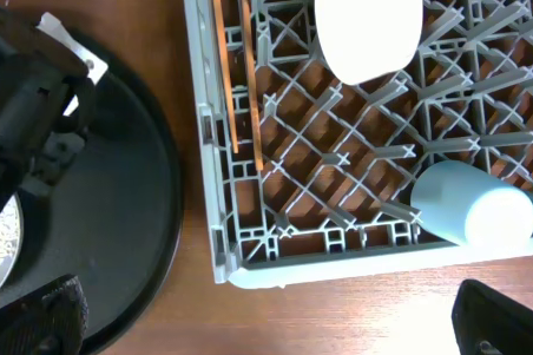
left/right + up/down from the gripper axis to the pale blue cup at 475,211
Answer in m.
Right 0.164 metres, down 0.091 metres

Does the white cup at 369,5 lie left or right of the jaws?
Right

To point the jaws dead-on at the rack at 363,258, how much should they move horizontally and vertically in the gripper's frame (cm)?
Right 9.7 centimetres, down 17.7 centimetres

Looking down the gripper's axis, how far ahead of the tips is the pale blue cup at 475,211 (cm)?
18.2 centimetres

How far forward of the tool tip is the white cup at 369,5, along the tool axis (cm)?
25.0 centimetres

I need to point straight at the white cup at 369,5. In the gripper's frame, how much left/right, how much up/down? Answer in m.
Right 0.081 metres, up 0.055 metres

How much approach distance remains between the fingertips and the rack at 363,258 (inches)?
9.1 inches

